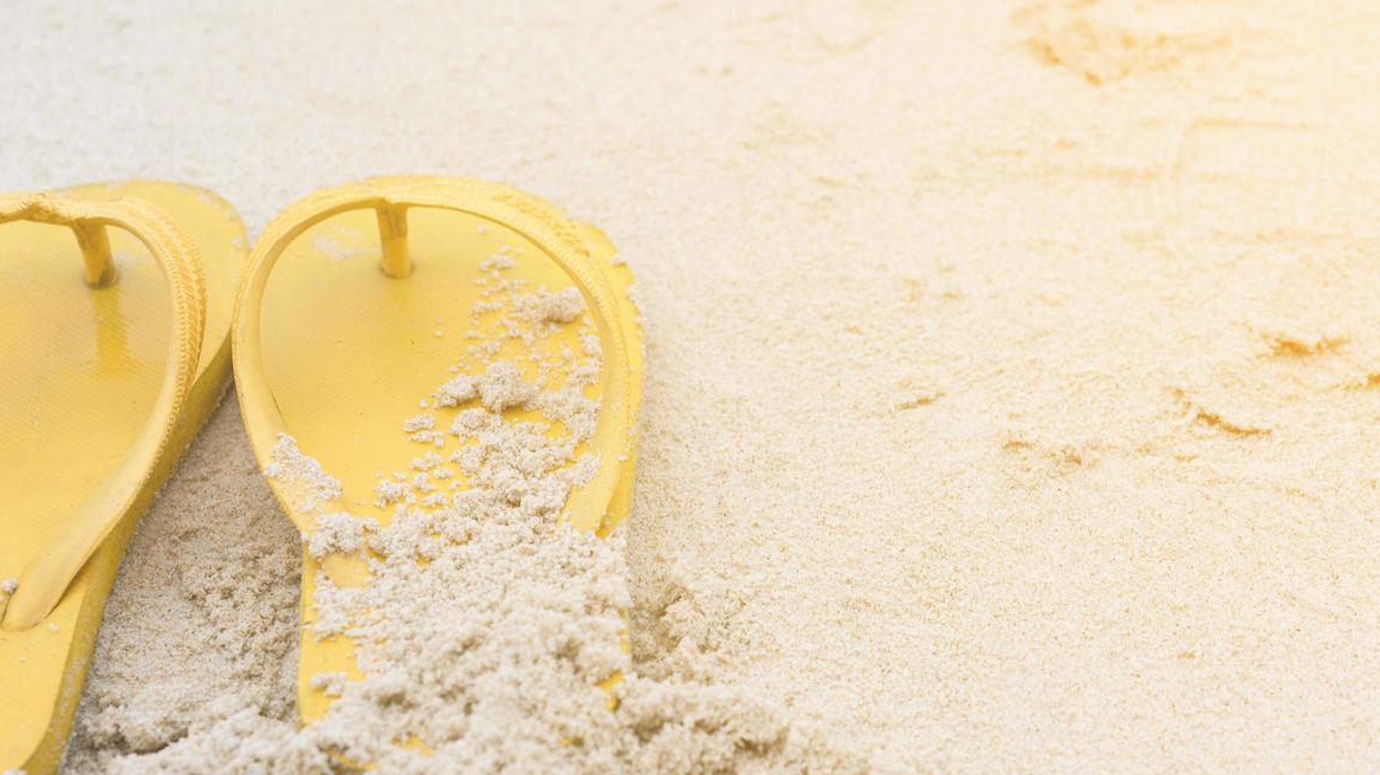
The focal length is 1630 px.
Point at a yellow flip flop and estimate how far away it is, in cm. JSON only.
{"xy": [407, 338], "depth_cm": 39.6}
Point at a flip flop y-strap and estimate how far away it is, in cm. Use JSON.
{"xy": [401, 264], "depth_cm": 40.6}
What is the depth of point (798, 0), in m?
0.53
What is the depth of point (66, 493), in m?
0.37
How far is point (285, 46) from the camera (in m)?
0.51
